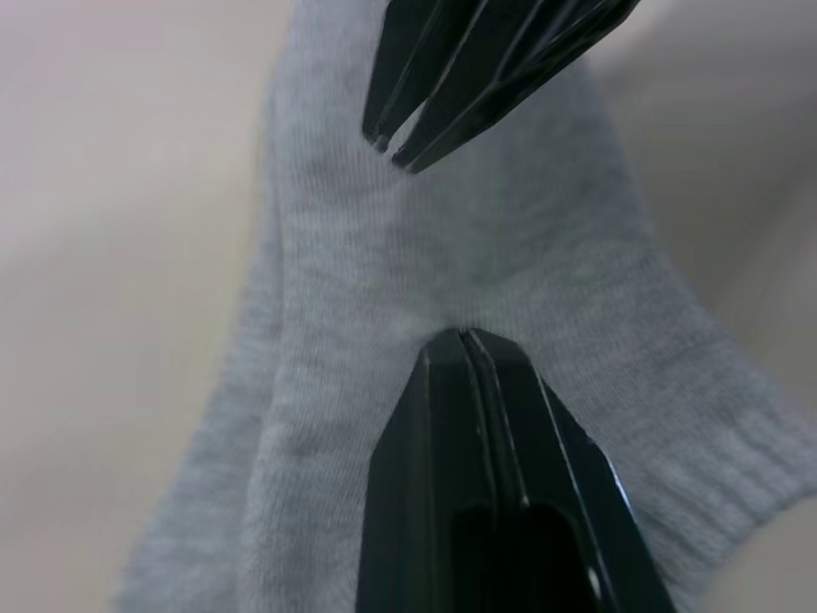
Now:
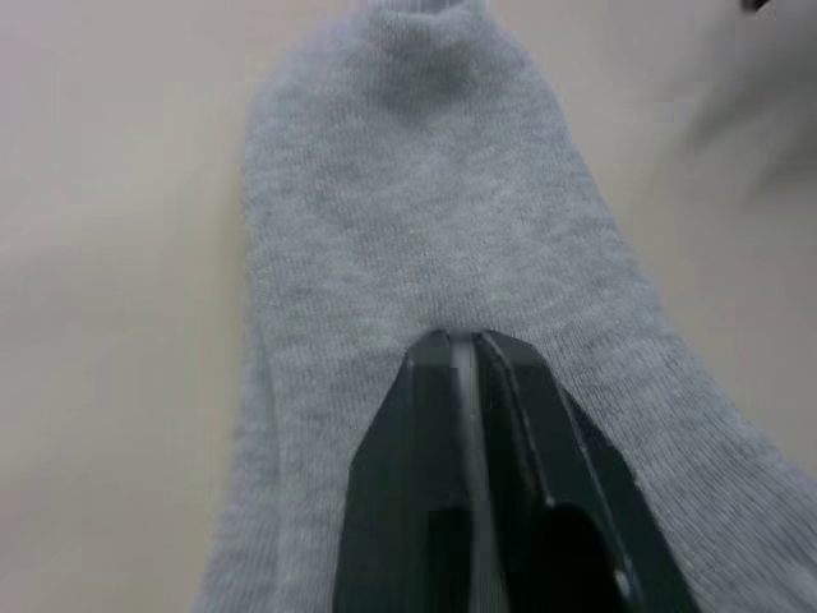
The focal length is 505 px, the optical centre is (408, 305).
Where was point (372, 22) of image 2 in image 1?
out of view
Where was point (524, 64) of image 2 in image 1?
hidden
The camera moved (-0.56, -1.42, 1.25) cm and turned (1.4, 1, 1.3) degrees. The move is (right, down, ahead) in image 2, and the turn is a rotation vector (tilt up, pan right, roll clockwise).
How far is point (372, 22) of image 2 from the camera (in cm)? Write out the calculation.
Same point in image 1: out of view, so can't triangulate
Estimated depth ≈ 12.0 cm
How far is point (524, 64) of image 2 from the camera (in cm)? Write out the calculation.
Same point in image 1: hidden, so can't triangulate
Estimated depth ≈ 12.2 cm
